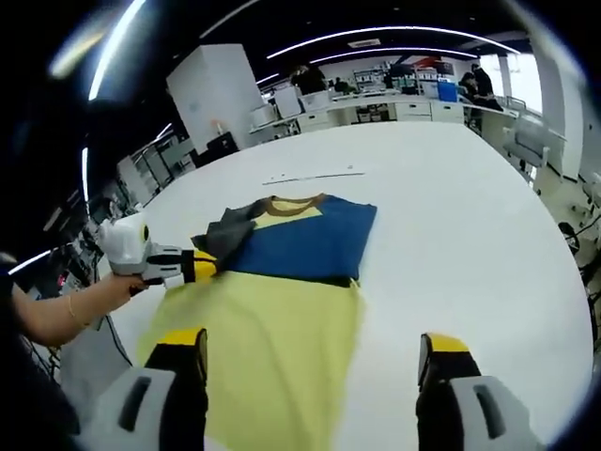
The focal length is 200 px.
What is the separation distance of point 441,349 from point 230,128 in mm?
2943

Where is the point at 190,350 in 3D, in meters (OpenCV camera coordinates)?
(-0.058, 0.053, 0.072)

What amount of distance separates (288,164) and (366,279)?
50.5cm

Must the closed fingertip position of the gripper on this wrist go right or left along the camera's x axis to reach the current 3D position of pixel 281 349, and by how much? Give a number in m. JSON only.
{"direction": "left", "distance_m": 0.042}

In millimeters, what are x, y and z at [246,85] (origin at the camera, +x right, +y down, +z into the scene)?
(-987, -2442, 2266)

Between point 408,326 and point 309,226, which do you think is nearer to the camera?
point 408,326

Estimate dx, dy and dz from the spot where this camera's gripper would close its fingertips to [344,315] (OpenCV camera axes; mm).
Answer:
(26, 24, 73)

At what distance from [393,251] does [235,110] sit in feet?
9.61

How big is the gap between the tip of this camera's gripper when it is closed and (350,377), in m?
0.08

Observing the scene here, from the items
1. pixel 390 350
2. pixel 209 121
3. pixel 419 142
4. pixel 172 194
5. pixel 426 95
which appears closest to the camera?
pixel 390 350

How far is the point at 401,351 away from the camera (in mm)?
154

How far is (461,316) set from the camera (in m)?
0.15

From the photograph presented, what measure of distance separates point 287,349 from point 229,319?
98mm

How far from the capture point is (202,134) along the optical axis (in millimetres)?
2327

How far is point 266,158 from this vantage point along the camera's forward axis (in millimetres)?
777

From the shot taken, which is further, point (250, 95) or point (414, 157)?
point (250, 95)

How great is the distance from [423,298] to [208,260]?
11.97 inches

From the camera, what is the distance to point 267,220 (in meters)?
0.39

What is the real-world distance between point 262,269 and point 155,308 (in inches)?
10.40

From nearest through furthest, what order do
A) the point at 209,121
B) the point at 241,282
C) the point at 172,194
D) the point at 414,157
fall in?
the point at 241,282, the point at 414,157, the point at 172,194, the point at 209,121

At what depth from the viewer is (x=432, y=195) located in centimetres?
30.2

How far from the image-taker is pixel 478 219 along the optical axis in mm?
229

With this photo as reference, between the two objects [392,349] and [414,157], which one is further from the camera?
[414,157]

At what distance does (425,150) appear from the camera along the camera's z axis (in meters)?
0.45

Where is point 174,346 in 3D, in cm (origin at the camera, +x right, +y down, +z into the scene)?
(-6.8, 5.3, 7.2)

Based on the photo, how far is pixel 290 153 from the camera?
0.71m

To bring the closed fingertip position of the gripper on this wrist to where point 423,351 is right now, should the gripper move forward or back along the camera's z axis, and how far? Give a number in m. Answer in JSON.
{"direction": "back", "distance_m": 0.046}
